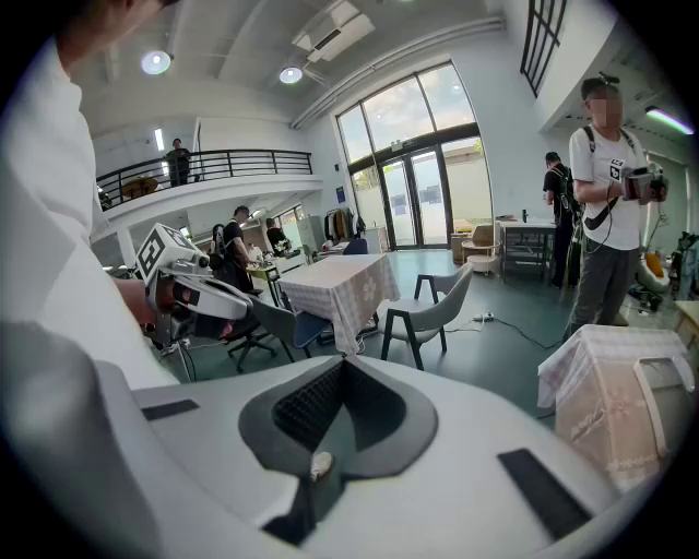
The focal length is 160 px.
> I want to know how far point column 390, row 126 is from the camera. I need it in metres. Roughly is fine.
Roughly 3.25 m from the viewpoint.
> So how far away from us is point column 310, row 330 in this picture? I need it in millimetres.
Somewhere near 1166 mm.
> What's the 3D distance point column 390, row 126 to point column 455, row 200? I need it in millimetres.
About 2508 mm, straight-line.
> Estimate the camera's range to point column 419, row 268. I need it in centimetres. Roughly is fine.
About 302 cm from the camera.
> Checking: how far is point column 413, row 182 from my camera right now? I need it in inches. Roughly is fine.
It's 143 in away.
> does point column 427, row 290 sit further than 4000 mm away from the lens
nope
